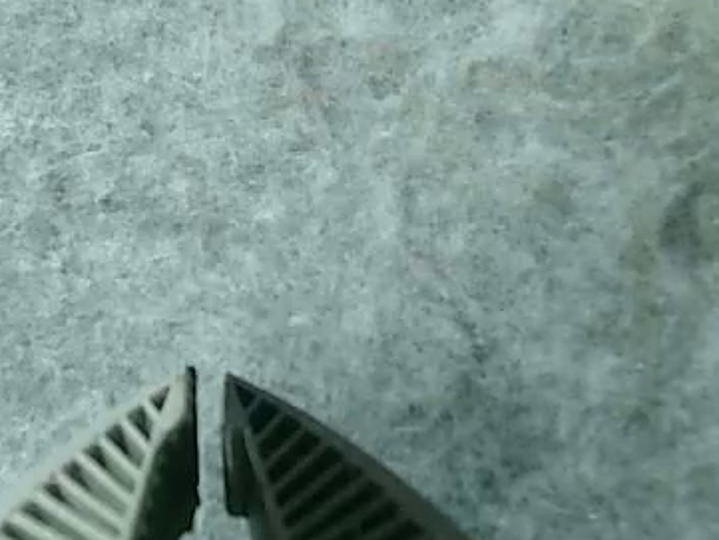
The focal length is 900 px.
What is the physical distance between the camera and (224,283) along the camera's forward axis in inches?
5.82

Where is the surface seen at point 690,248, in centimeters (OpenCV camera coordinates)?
(5.3, -0.4, 15.2)

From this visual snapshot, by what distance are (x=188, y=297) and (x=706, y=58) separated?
95 millimetres

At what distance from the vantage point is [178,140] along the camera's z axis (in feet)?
0.496

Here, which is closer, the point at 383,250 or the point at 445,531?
the point at 445,531

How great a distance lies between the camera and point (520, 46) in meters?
0.157

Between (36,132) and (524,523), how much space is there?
0.102 meters

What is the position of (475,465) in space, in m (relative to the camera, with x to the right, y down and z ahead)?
(0.018, 0.031, 0.144)

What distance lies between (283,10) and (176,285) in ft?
0.166

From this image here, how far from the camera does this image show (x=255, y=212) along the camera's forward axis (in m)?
0.150

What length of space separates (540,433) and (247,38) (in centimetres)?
8.1

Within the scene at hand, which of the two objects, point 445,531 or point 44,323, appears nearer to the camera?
point 445,531

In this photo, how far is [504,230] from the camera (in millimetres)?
150

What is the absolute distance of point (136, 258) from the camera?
14.8cm

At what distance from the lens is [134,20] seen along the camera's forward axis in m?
0.154

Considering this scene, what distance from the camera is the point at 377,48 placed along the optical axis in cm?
15.5

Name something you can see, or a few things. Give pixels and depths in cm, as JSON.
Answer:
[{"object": "bare grey felt table cover", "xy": [556, 100], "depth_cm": 15.5}]
